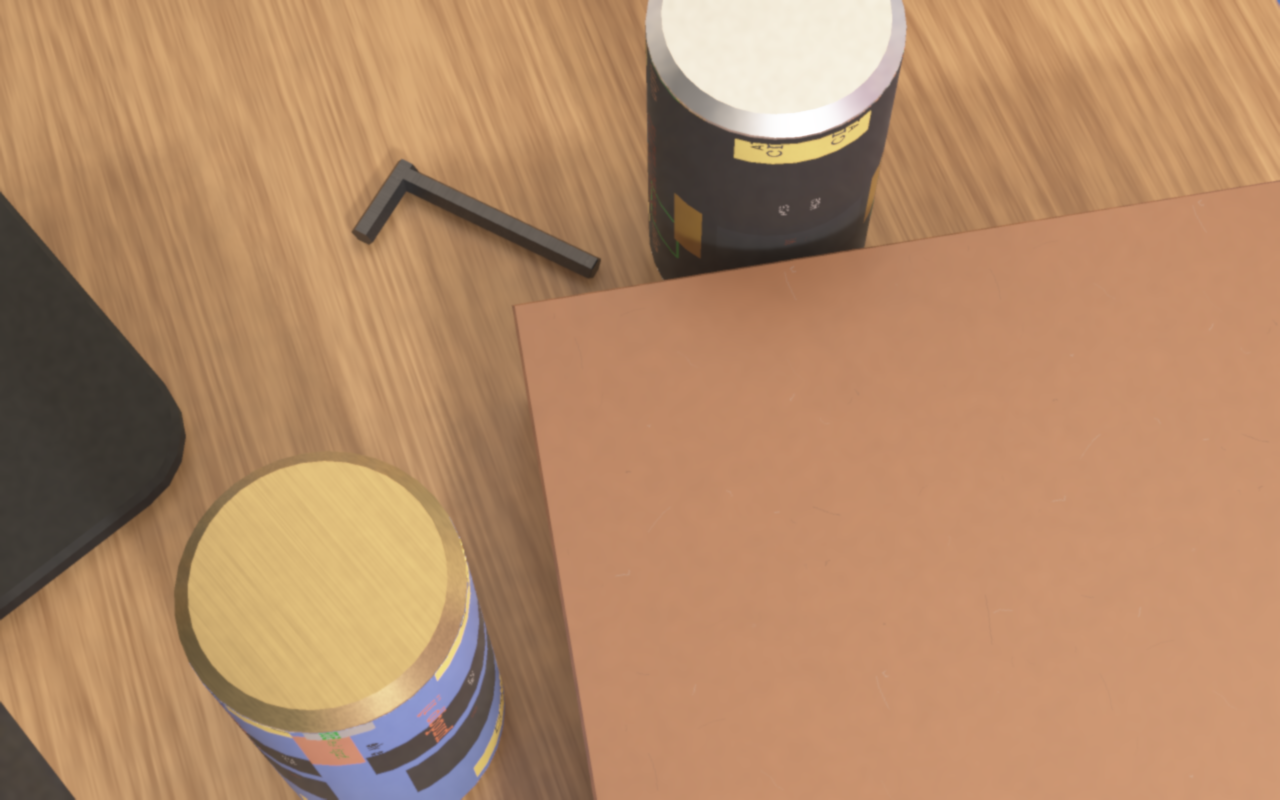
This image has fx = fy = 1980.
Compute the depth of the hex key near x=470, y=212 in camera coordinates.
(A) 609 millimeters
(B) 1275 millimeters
A
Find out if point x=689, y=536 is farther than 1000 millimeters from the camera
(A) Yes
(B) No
B
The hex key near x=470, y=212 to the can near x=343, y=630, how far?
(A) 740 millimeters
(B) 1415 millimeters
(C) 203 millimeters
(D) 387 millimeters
C
